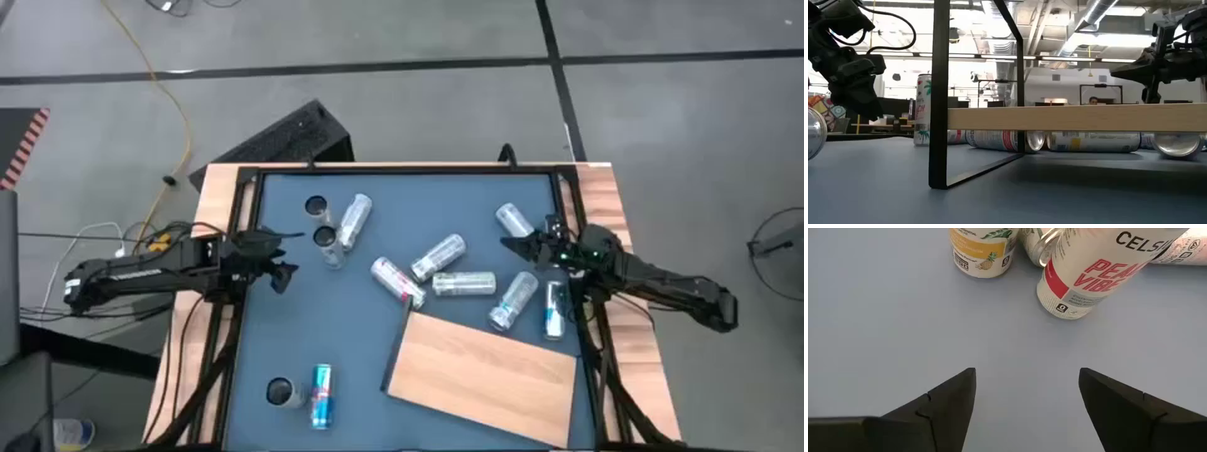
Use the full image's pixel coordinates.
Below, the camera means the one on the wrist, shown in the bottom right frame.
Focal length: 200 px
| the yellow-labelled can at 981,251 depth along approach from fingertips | 7 cm |
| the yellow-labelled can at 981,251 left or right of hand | Left |
